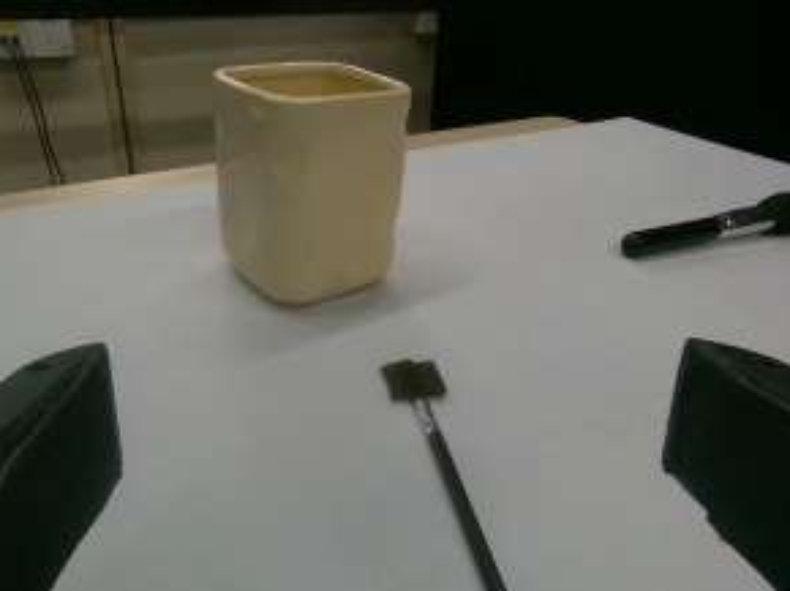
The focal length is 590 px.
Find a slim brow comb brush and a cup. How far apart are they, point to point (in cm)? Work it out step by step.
Slim brow comb brush: pixel (415, 379), depth ≈ 27.1 cm
Cup: pixel (309, 115), depth ≈ 25.7 cm
Difference in the image plane ≈ 12.6 cm
Depth difference = 27.1 − 25.7 = 1.4 cm
Total distance = √(difference in the image plane² + depth difference²) = √(12.6² + 1.4²) = 12.7 cm
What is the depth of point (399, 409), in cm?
25.4
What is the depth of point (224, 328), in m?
0.30
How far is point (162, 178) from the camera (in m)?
0.53
